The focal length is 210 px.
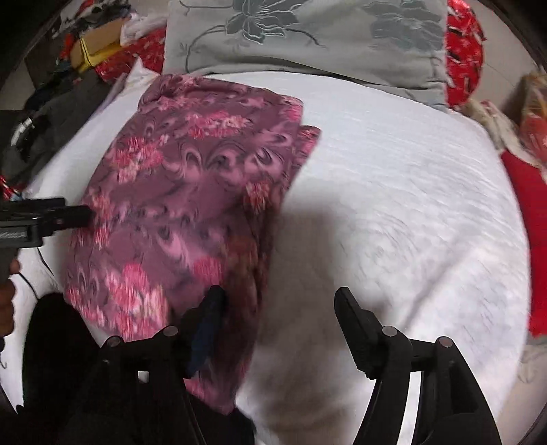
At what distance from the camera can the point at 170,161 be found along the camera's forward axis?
147 mm

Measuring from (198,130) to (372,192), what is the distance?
0.165 metres

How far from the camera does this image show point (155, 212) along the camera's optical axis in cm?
12.9

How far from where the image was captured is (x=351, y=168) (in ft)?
0.605

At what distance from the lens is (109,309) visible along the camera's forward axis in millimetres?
116

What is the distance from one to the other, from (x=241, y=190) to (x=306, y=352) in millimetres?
115

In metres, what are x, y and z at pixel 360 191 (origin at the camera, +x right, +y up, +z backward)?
(0.074, 0.036, -0.171)

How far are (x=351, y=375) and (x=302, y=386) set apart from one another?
34 mm

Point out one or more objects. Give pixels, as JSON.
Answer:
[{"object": "red cloth", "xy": [533, 219]}, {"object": "grey flowered pillow", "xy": [308, 38]}]

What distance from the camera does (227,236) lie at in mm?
123

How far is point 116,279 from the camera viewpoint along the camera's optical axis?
11.9cm

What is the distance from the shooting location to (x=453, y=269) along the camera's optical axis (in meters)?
0.129

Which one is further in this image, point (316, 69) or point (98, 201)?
point (316, 69)

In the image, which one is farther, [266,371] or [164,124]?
[164,124]

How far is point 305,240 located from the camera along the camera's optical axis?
6.14 inches

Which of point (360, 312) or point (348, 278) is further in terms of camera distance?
point (348, 278)

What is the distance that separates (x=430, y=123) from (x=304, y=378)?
354 millimetres

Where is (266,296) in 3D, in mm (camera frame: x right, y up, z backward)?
(-6, -44, -140)
